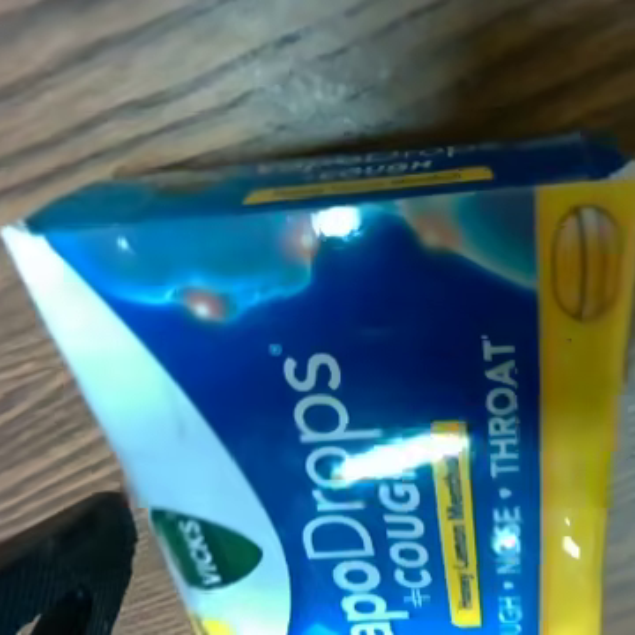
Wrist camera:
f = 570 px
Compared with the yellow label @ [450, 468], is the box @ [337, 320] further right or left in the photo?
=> left
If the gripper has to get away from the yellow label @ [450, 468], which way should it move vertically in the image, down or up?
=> down
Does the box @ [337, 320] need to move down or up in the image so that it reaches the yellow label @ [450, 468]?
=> down
